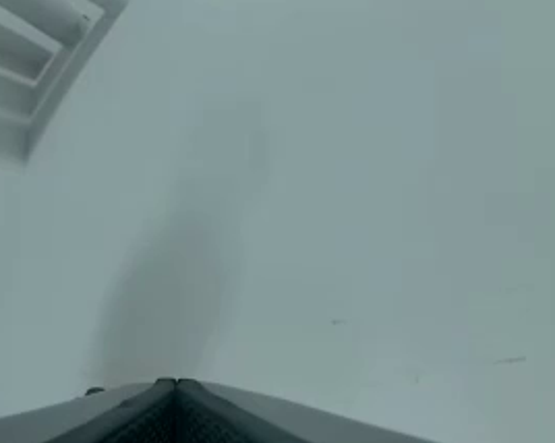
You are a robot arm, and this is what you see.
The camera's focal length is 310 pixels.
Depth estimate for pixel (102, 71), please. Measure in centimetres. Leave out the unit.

81.3

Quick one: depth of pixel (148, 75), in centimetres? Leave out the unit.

74.2

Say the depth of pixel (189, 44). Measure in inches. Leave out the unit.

27.9

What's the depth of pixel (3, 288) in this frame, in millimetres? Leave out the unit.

787

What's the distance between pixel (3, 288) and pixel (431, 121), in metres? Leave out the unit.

1.283

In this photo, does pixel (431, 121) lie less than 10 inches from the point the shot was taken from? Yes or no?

no

